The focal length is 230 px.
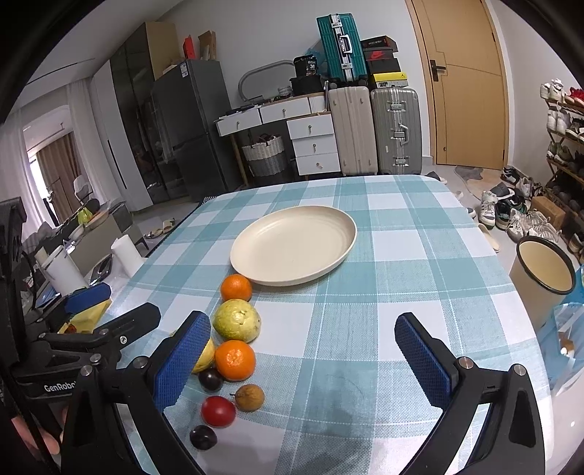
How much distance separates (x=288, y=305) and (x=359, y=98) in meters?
1.723

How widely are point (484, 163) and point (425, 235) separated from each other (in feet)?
8.774

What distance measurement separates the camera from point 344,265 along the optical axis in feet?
1.097

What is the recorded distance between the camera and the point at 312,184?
0.618 m

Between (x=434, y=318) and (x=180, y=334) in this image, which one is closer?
(x=180, y=334)

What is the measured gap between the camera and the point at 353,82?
4.520 feet

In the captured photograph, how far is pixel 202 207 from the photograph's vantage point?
2.188 ft

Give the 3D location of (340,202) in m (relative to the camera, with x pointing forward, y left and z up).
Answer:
(0.504, -0.088, 0.117)

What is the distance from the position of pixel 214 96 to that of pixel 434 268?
94.26 inches

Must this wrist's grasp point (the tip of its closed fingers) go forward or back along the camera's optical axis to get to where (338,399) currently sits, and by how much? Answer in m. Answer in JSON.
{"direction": "forward", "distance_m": 0.053}

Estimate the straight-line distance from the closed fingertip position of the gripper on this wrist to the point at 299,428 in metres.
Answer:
0.134

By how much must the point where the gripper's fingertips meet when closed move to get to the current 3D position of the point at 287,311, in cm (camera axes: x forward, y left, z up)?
(15.8, 2.1, -4.0)

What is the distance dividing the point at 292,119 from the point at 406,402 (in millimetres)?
1968

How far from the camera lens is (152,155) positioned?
7.161 feet

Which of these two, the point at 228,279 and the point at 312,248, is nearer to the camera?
the point at 228,279

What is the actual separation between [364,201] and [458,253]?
0.809 feet

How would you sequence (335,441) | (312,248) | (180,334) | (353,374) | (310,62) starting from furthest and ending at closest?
(310,62) → (312,248) → (353,374) → (335,441) → (180,334)

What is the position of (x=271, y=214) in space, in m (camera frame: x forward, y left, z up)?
(0.453, 0.064, 0.079)

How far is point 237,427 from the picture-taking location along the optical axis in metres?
0.169

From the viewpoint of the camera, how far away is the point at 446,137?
6.054 ft

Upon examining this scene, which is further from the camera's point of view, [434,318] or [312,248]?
[312,248]

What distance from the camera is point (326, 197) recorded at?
0.537 metres

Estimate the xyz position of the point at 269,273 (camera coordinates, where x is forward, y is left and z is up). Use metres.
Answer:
(0.347, 0.051, -0.031)

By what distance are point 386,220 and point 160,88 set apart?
2.622 m

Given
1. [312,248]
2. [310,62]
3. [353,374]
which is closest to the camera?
[353,374]

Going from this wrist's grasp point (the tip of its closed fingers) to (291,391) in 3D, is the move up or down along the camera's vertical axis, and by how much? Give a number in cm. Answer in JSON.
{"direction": "down", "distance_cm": 10.5}

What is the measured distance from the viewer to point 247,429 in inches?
6.58
